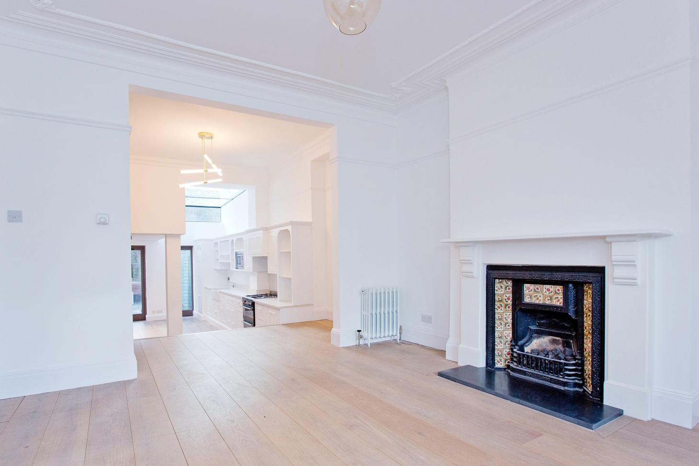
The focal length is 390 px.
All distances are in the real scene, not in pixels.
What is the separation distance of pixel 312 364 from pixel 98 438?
198 centimetres

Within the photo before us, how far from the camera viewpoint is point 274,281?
853 centimetres

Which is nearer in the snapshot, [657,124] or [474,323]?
[657,124]

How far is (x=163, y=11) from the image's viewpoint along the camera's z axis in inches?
122

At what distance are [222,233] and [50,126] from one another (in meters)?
9.51

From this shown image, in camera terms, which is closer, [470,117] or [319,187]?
[470,117]

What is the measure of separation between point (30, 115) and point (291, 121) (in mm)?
2564

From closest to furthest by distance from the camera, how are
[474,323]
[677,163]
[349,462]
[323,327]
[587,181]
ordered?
[349,462]
[677,163]
[587,181]
[474,323]
[323,327]

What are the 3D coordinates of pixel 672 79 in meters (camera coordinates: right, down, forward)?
(2.14, -1.01, 2.60)

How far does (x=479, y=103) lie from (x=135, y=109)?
434cm

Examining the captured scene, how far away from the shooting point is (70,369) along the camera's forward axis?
131 inches

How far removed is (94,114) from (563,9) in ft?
13.3

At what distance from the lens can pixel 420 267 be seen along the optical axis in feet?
16.1

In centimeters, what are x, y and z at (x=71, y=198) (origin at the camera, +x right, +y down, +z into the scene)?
(-243, -30, 339)

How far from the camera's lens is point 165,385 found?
133 inches

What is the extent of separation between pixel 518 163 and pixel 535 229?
0.63 m

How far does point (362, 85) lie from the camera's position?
4510 mm

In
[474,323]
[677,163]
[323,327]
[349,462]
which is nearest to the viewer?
[349,462]

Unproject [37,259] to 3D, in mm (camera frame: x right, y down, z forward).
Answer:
(-2607, 223, 3246)

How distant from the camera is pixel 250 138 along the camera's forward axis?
656cm

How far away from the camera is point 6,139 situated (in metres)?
3.19

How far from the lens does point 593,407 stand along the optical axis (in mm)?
2748
